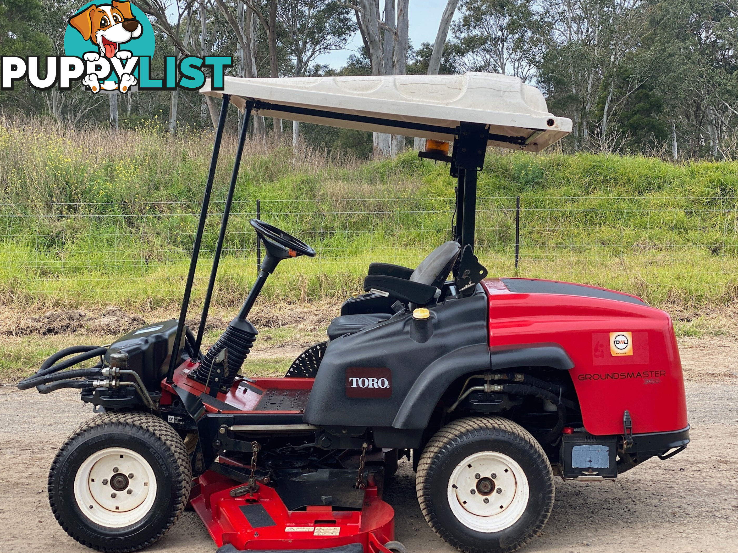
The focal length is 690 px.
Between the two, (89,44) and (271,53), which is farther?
(271,53)

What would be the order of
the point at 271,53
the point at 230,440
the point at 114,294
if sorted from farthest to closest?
1. the point at 271,53
2. the point at 114,294
3. the point at 230,440

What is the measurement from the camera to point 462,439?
10.8 ft

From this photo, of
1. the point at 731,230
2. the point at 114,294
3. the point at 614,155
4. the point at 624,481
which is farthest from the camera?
the point at 614,155

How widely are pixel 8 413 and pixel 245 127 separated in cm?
348

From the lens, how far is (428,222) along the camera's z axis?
12319 mm

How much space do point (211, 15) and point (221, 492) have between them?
27666 millimetres

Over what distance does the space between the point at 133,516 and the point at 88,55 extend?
14041 millimetres

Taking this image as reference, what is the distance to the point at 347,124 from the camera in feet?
13.2

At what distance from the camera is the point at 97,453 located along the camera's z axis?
335cm

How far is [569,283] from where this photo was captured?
13.1ft

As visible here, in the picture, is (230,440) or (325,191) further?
(325,191)

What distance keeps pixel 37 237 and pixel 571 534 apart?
1020 cm

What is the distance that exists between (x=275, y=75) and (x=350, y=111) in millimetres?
22135

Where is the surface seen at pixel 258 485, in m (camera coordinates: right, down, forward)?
(-0.56, 1.06, 3.48)

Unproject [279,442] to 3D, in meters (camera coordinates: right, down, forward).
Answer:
(-0.48, 0.88, 3.65)

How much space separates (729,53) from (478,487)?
30.6 m

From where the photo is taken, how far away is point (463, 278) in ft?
11.4

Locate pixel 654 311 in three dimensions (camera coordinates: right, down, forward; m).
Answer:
(1.45, 0.18, 3.50)

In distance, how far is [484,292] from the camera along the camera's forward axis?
3.56m

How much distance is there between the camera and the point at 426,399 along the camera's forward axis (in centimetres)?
328

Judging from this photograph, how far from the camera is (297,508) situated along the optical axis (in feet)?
11.2

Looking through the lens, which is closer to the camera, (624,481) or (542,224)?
(624,481)
